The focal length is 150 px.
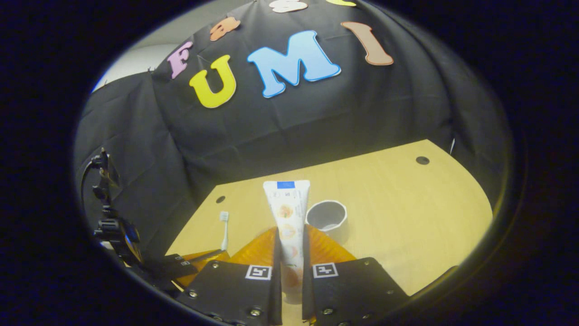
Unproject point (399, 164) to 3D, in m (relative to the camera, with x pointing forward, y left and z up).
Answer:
(0.385, -0.366, 0.011)

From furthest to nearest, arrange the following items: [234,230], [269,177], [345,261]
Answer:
[269,177]
[234,230]
[345,261]

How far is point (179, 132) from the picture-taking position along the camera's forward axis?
0.830 metres

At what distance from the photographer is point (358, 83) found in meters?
0.447

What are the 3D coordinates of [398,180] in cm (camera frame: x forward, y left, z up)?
(33.2, -31.2, -4.5)

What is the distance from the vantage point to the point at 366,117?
1.680 ft

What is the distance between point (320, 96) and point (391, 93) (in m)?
0.317

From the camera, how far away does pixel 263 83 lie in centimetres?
56.6

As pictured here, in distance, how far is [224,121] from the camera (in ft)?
2.313

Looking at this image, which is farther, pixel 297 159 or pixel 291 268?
pixel 297 159

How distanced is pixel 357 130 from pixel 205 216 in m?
0.758

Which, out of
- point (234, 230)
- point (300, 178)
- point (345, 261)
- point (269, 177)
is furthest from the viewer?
point (269, 177)

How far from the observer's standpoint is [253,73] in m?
0.551

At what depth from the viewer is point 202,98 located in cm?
67.0

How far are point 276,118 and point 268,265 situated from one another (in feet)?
2.107

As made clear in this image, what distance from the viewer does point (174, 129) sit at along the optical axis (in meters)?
0.831

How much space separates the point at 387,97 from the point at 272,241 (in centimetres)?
67.0

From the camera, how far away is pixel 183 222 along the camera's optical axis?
0.688 metres

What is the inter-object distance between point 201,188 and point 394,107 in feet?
4.622

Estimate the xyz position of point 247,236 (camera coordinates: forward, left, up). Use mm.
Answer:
(355, 120, -223)

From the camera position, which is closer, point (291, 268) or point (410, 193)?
point (291, 268)

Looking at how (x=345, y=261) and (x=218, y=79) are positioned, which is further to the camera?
(x=218, y=79)

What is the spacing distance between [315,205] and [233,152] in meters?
0.653
